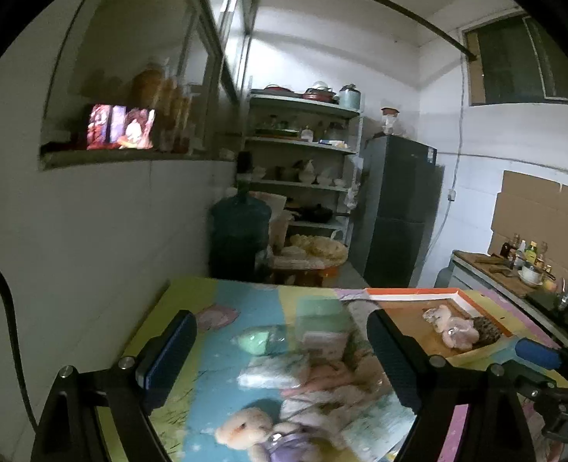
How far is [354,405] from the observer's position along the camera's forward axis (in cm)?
20.4

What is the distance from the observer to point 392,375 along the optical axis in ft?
0.246

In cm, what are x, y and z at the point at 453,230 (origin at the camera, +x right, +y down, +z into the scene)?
(156.4, -3.1, 179.6)

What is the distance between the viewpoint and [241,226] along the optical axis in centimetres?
101.6

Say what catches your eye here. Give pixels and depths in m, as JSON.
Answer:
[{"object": "teddy bear", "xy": [264, 437], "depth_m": 0.156}]

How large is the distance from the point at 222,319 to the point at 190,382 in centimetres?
14.9

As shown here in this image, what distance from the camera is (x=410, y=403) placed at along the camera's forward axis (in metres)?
0.058

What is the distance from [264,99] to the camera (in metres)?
1.825

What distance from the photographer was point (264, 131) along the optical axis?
74.28 inches

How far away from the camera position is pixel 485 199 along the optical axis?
1414 millimetres

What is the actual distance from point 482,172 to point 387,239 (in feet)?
3.582

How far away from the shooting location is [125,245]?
0.302 metres

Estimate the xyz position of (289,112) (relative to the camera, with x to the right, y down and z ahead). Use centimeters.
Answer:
(5.5, -115.4, 212.5)

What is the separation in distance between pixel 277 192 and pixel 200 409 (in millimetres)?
2112

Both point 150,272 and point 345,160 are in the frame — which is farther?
point 345,160

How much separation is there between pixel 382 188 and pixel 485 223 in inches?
37.90

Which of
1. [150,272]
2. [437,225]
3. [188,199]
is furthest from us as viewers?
[437,225]

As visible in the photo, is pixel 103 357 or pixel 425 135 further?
pixel 425 135
